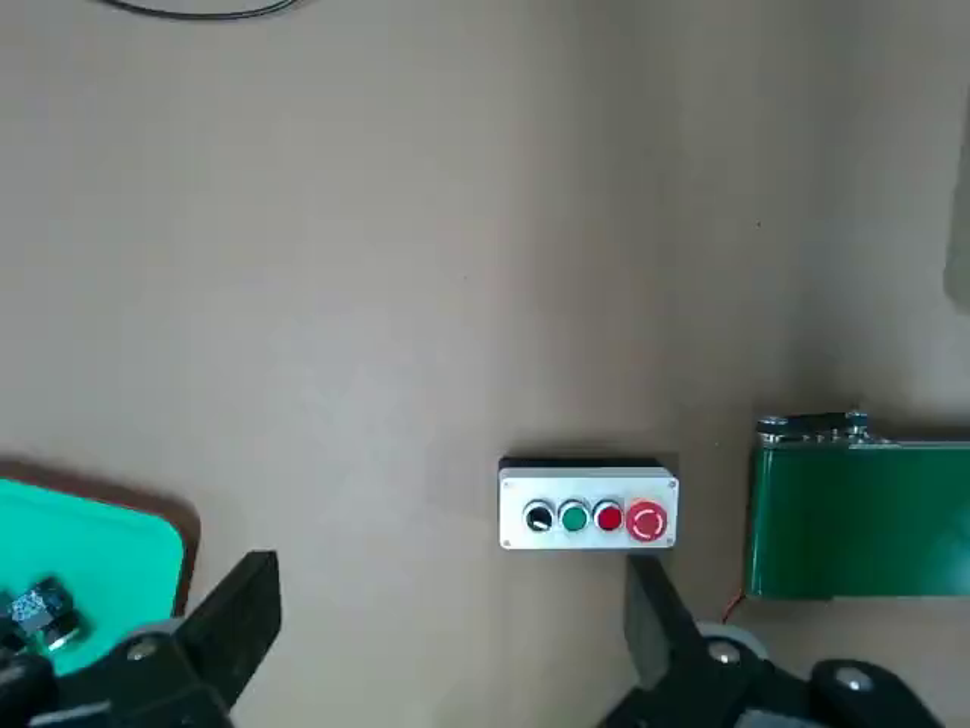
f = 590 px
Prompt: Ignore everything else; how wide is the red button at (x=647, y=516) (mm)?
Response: Probably around 38 mm.

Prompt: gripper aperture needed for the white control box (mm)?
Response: Close to 79 mm.

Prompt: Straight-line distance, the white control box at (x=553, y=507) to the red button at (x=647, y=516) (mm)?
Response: About 87 mm.

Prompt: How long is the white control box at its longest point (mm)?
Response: It comes to about 169 mm.

